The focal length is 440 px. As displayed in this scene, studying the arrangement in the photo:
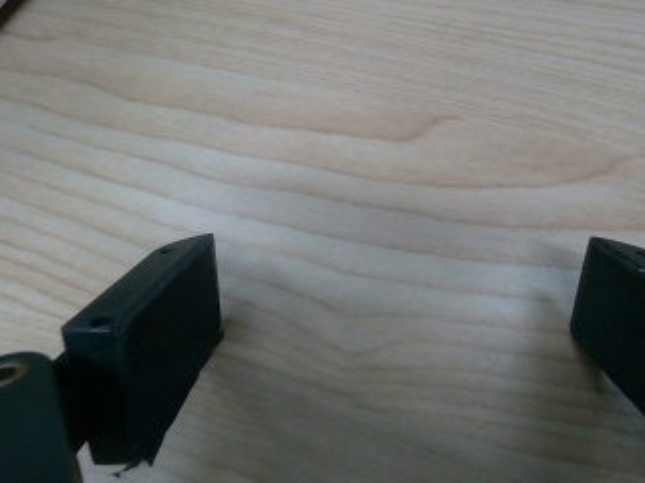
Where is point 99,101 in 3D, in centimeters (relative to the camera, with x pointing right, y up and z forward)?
(-6.8, 4.3, 13.9)

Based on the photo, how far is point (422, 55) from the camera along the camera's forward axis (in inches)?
5.50

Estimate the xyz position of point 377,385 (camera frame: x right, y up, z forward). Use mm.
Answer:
(12, -31, 93)

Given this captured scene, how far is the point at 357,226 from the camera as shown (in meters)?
0.112

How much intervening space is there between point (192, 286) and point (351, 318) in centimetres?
3.9

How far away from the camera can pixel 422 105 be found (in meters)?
0.130

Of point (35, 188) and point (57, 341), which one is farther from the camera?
point (35, 188)

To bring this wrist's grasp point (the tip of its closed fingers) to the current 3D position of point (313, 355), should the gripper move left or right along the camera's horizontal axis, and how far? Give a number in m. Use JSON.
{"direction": "left", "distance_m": 0.018}

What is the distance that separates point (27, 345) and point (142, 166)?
53 mm

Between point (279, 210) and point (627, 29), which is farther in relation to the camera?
point (627, 29)

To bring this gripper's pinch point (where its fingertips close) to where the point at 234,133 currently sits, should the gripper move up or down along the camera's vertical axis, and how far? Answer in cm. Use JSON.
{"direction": "up", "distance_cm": 4.0}

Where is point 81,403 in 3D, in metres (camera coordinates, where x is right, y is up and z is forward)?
(-0.032, -0.022, 0.060)

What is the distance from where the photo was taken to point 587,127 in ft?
0.399

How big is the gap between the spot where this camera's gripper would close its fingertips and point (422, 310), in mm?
15

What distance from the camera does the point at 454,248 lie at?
0.351ft

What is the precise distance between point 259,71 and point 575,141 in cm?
9.8

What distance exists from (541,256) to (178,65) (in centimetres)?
12.4

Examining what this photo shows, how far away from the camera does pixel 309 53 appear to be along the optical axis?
0.469ft

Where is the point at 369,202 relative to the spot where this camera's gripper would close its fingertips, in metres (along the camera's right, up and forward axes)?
(-0.004, 0.019, 0.004)

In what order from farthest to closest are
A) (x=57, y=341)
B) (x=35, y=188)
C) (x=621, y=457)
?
(x=35, y=188)
(x=57, y=341)
(x=621, y=457)

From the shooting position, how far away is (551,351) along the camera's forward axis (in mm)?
93

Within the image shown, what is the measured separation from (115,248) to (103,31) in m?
0.087

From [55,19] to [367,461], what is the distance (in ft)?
0.574

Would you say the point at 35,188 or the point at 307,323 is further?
the point at 35,188

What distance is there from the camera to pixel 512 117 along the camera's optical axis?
12.5 cm

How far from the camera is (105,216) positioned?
0.389 ft

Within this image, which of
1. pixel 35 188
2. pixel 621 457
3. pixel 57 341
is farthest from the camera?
pixel 35 188
